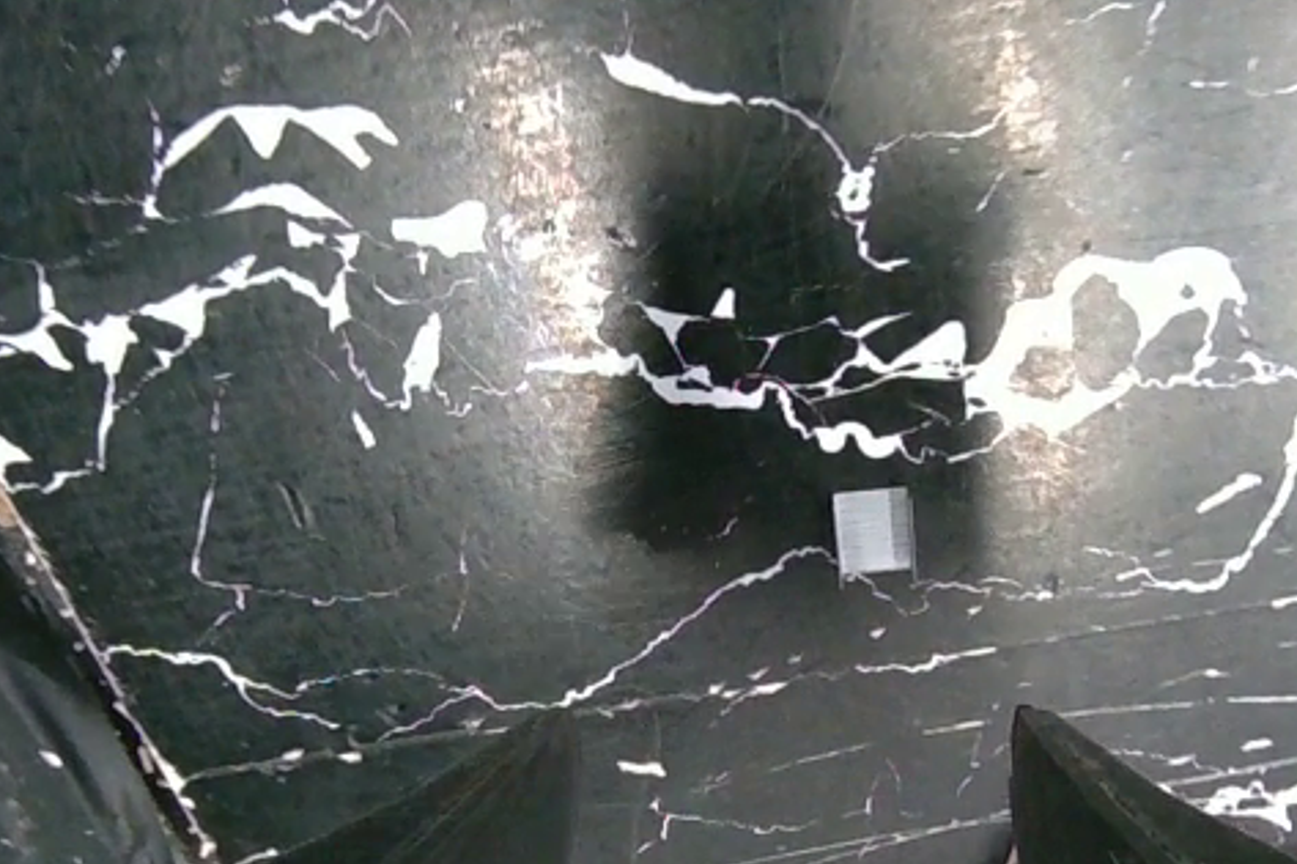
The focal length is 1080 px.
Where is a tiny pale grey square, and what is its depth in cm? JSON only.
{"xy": [876, 533], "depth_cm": 18.0}
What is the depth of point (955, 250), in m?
0.16
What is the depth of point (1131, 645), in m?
0.19
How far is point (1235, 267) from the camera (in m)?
0.16
